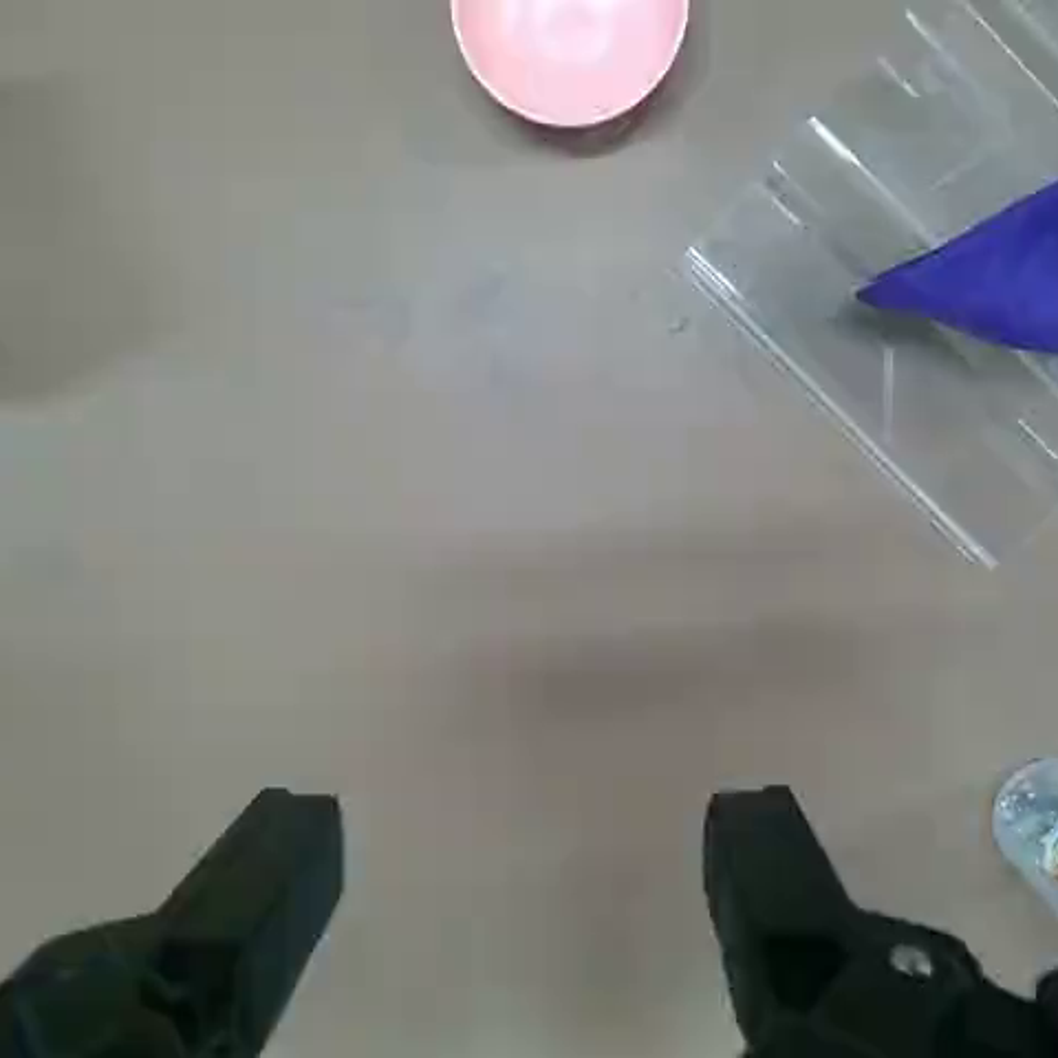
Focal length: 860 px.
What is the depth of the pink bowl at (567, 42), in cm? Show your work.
Real size ≈ 12.2 cm
Edge pixels: (466, 65), (673, 65)
Apparent size = 673 - 466 = 207 px
Distance = focal length * real size / apparent size = 860 * 12.2 / 207 = 50.7 cm
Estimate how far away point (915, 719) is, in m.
0.598
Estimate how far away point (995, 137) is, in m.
0.529
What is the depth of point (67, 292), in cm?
55.6
